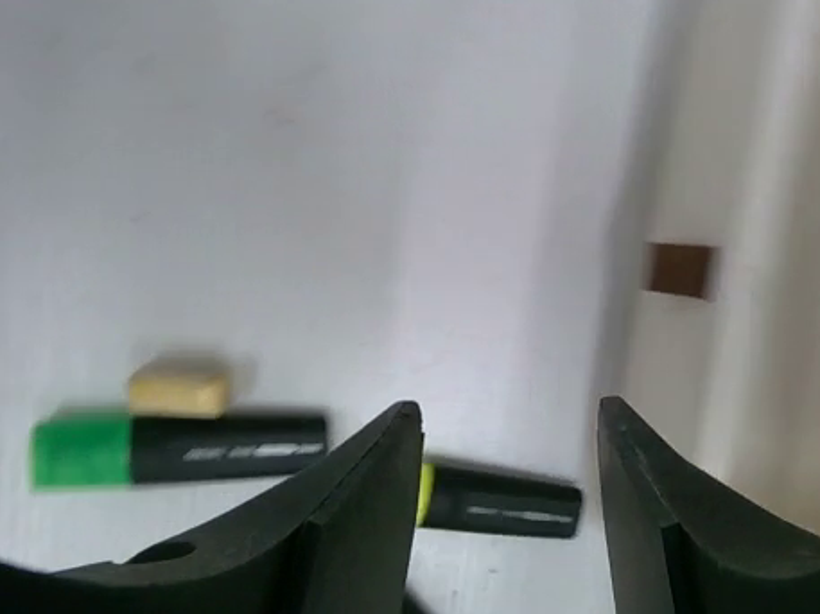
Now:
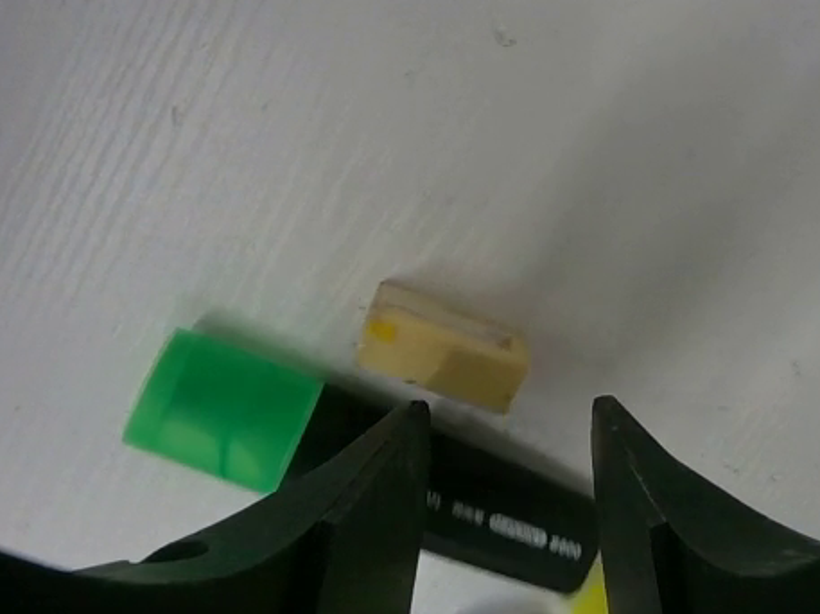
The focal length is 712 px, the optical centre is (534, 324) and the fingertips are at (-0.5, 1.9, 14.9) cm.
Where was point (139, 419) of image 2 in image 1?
[36, 472]
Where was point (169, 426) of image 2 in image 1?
[56, 470]
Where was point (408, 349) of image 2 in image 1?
[157, 390]
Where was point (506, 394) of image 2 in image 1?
[218, 405]
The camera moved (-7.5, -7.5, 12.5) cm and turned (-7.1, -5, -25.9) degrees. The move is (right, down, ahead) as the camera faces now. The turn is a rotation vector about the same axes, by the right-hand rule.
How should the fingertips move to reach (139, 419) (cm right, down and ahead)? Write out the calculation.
Match in image 1: (36, 472)
Lens distortion: small
Corrected for the turn = (36, 472) rotated by (7.1, 5, 25.9) degrees = (127, 174)
Shift in y = 174 - 419 = -245 px
Pixels from centre = 174 - 324 = -150 px
Depth = (focal length * move down - pixels from centre * move ahead) / shift = (712 * (-7.5) - (-150) * 12.5) / (-245) = (-5340 - (-1875)) / (-245) = -3465 / (-245) = 14.1 cm
Right of the camera = (x - centre x) * depth / focal length = (139 - 534) * 14.1 / 712 = -7.8 cm
Down from the camera = (y - centre y) * depth / focal length = (419 - 324) * 14.1 / 712 = 1.9 cm
Offset = (right, down, depth) - fingertips = (-7.8, 1.9, 14.1) - (-0.5, 1.9, 14.9) = (-7.3, 0.0, -0.8) cm
Between the fingers? no
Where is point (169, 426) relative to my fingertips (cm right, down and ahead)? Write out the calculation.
Match in image 1: (56, 470)
Lens distortion: small
Corrected for the turn = (56, 470) rotated by (7.1, 5, 25.9) degrees = (144, 181)
Shift in y = 181 - 426 = -245 px
Pixels from centre = 181 - 324 = -143 px
Depth = (focal length * move down - pixels from centre * move ahead) / shift = (712 * (-7.5) - (-143) * 12.5) / (-245) = (-5340 - (-1787.5)) / (-245) = -3552.5 / (-245) = 14.5 cm
Right of the camera = (x - centre x) * depth / focal length = (169 - 534) * 14.5 / 712 = -7.4 cm
Down from the camera = (y - centre y) * depth / focal length = (426 - 324) * 14.5 / 712 = 2.1 cm
Offset = (right, down, depth) - fingertips = (-7.4, 2.1, 14.5) - (-0.5, 1.9, 14.9) = (-6.9, 0.2, -0.4) cm
Between the fingers? no
